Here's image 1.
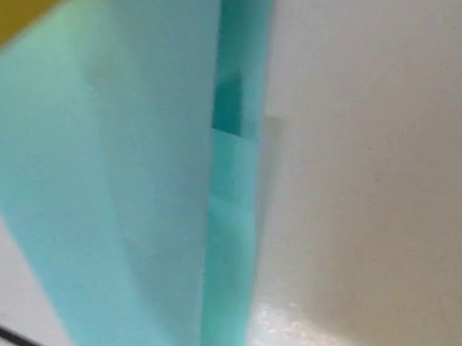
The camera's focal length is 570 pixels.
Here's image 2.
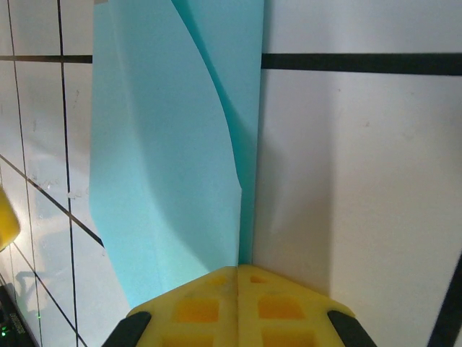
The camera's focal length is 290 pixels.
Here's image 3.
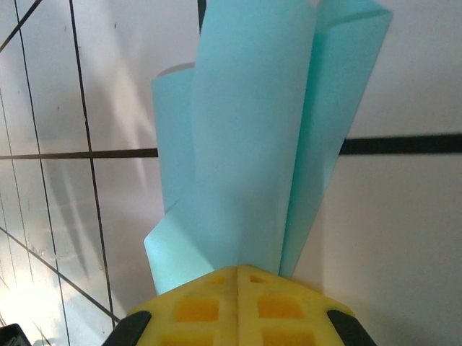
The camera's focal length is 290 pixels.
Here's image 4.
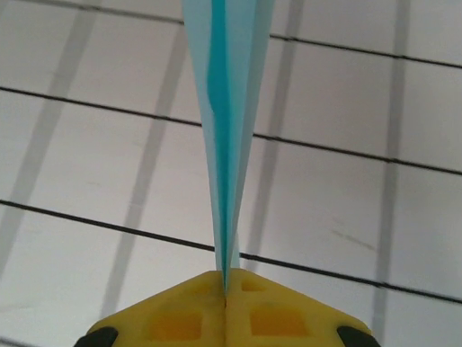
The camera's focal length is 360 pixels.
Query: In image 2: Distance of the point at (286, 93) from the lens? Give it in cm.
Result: 7.4 cm
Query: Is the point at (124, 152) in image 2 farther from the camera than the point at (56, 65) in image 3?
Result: no
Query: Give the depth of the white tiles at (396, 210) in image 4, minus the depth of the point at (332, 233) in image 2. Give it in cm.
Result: 21.8 cm
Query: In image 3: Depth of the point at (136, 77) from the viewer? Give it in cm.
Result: 12.0 cm
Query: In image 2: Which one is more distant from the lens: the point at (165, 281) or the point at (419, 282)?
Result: the point at (165, 281)
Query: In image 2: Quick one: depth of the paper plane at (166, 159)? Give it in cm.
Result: 10.2 cm
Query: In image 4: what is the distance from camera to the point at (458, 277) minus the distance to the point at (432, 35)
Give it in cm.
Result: -5.2 cm
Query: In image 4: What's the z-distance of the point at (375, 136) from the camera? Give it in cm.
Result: 30.6 cm
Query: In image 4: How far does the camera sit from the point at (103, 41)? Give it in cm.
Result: 32.7 cm
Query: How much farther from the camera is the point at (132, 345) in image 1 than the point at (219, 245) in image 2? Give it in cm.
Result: 3.8 cm
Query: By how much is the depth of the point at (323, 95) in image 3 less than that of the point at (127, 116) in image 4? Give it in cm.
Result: 24.1 cm
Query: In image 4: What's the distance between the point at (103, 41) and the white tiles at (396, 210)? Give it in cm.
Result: 29.9 cm
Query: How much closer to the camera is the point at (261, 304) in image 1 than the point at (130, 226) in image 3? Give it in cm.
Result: 2.8 cm
